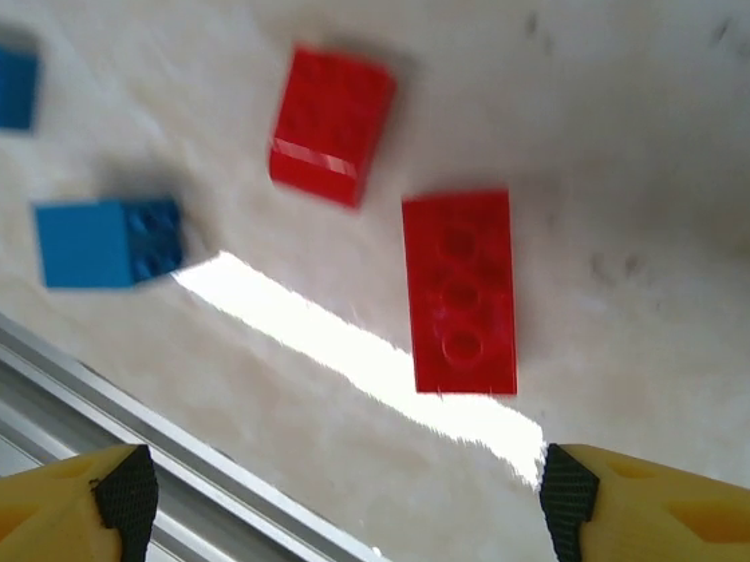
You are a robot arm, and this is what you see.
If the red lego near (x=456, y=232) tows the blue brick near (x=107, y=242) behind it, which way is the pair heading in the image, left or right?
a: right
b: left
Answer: a
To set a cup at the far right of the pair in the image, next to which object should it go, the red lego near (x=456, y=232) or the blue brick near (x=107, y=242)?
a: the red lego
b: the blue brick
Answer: a
